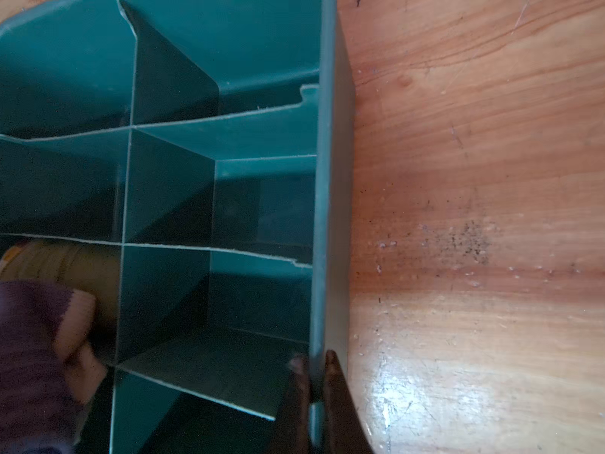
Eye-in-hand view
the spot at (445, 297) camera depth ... 14.0 centimeters.
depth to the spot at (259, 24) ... 13.9 centimeters.
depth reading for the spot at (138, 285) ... 15.0 centimeters.
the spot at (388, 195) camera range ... 15.4 centimeters.
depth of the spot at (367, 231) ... 15.8 centimeters.
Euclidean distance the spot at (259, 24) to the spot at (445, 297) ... 17.6 centimeters.
